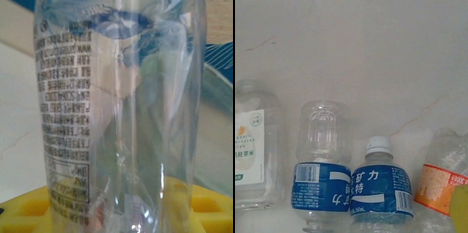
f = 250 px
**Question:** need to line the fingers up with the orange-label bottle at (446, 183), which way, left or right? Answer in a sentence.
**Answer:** Relative to my fingers, the orange-label bottle at (446, 183) is on my right.

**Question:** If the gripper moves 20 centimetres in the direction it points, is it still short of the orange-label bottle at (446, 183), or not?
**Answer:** Nope.

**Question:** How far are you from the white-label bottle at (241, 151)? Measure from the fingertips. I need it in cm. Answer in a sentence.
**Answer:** The Euclidean distance from the gripper fingertips to the white-label bottle at (241, 151) is 21.6 centimetres.

